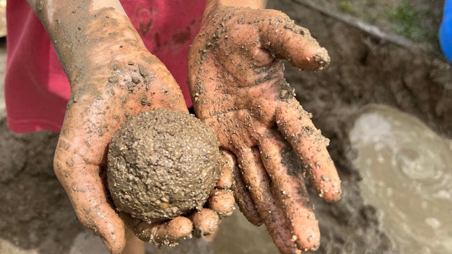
1. What's the depth of the round dirt ball @ <161, 164> in this frame, in m?
Around 0.339 metres
2. 0.11 metres of clearance, enough for the round dirt ball @ <161, 164>?
Yep
